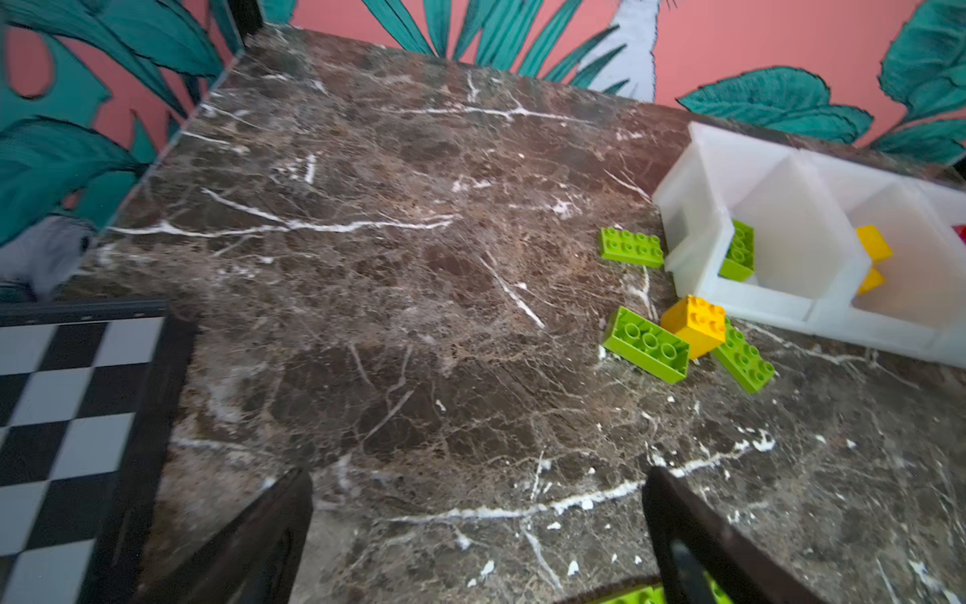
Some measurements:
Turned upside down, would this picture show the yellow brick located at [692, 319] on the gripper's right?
no
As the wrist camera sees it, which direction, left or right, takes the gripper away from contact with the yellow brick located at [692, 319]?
left
